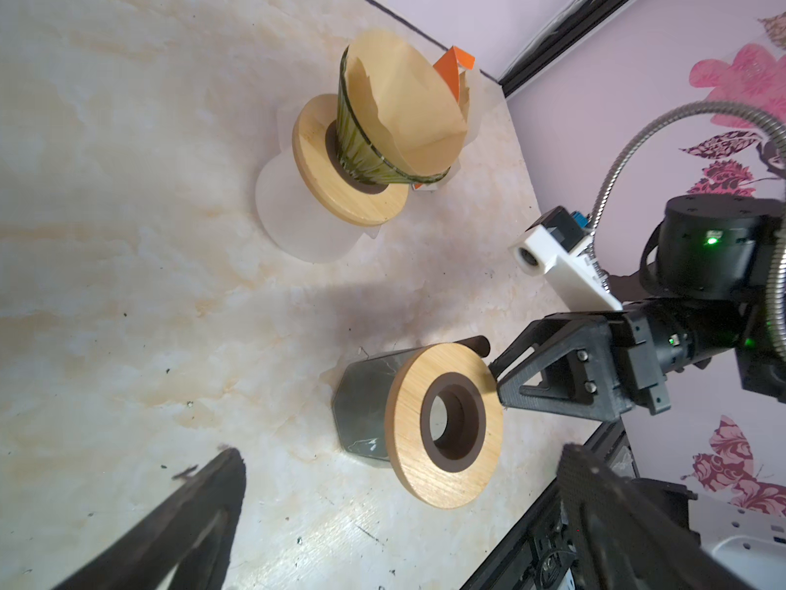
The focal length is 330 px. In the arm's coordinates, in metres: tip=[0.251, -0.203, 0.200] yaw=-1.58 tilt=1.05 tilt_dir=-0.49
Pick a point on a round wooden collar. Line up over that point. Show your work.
Round wooden collar: pixel (446, 468)
Spot straight below the gripper: (225, 452)
Gap right in the picture ≈ 0.112 m
Gap up in the picture ≈ -0.009 m
Picture right, in the arm's axes = (cos(yaw), sin(yaw)) = (cos(-1.58), sin(-1.58)) = (-0.009, -1.000)
Picture up, in the arm's axes = (-sin(yaw), cos(yaw)) = (1.000, -0.009)
Move = gap right · picture right + gap up · picture up = 0.112 · (-0.009, -1.000) + (-0.009) · (1.000, -0.009) = (-0.010, -0.112) m
Target = tip + move = (0.251, -0.203) + (-0.010, -0.112) = (0.241, -0.315) m
Distance to move = √((-0.010)² + (-0.112)²) = 0.112 m
Lined up already (within 0.02 m)? 0.112 ≥ 0.02, so no
